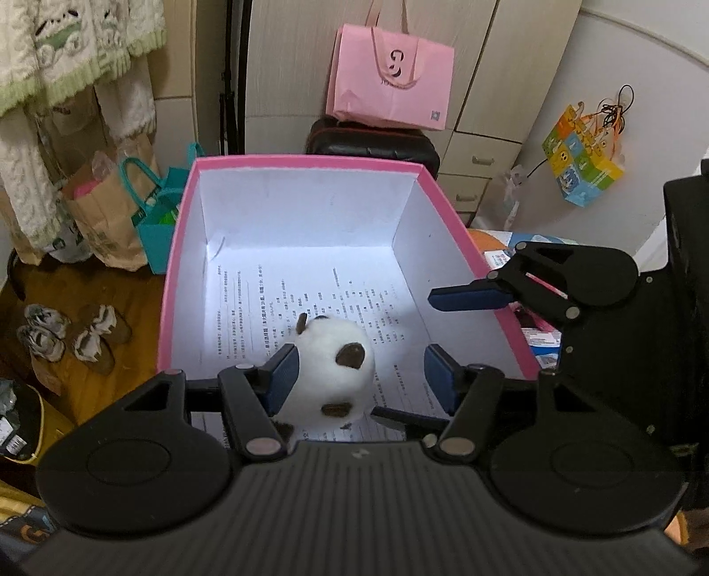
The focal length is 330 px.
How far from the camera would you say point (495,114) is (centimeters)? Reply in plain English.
101.7 cm, roughly.

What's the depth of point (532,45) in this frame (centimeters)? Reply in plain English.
Approximately 79.7 cm.

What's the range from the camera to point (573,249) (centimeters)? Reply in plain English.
Depth: 15.9 cm.

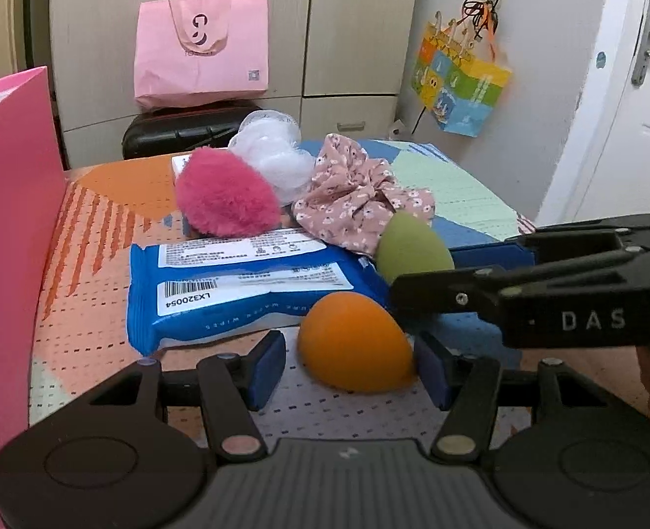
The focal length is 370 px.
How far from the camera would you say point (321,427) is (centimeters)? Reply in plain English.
14.1 cm, roughly.

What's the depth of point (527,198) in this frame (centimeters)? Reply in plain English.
Approximately 72.7 cm.

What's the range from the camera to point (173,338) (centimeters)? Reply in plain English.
Depth: 14.7 cm.

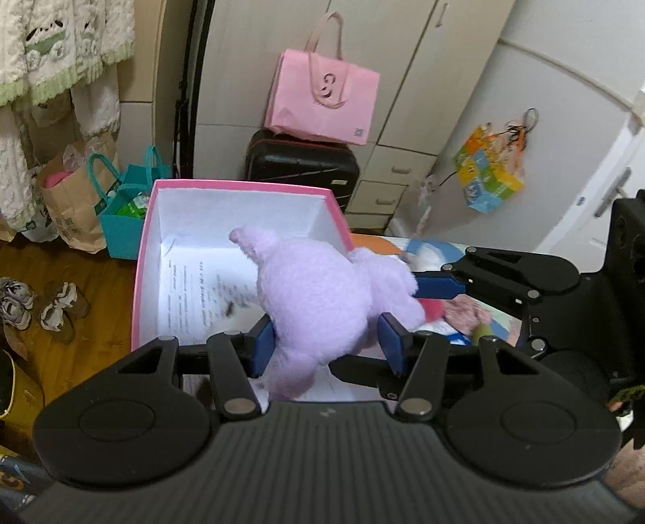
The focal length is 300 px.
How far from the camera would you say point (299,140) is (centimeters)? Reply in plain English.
92.6 cm, roughly.

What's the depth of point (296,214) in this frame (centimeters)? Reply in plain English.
Approximately 37.2 cm.

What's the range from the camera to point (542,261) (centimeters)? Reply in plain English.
Depth: 16.4 cm.

